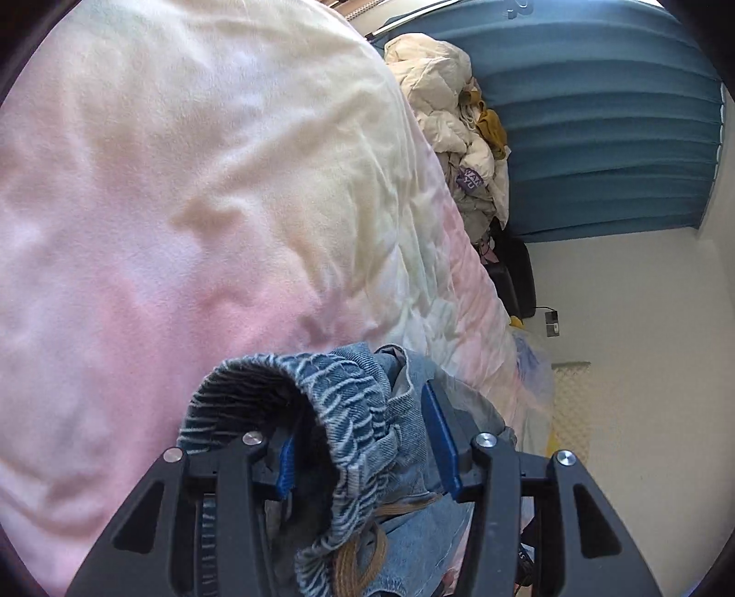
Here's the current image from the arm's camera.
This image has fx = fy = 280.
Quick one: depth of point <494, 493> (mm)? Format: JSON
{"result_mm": 55}
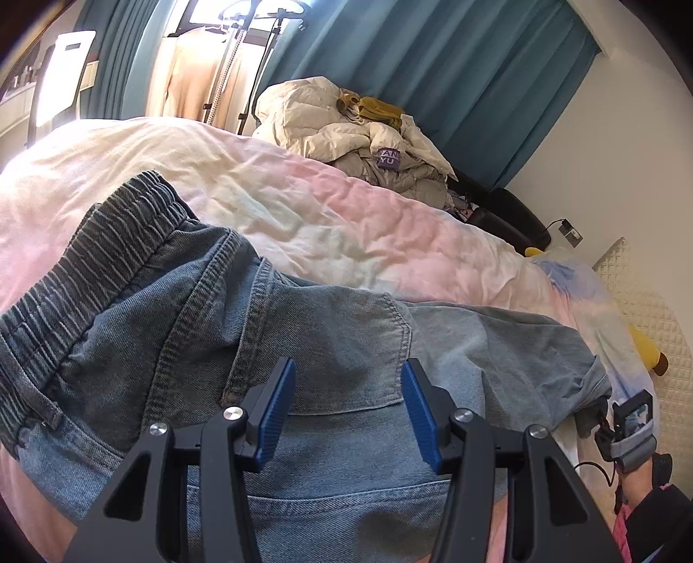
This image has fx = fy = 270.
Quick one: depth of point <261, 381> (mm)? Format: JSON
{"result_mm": 144}
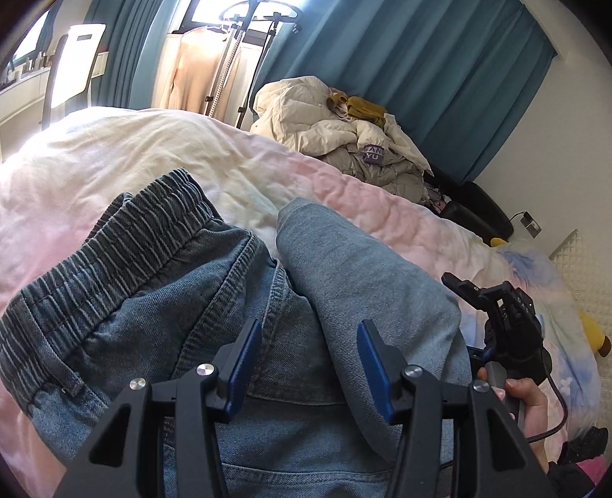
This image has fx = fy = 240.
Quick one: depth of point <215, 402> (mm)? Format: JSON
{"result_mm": 62}
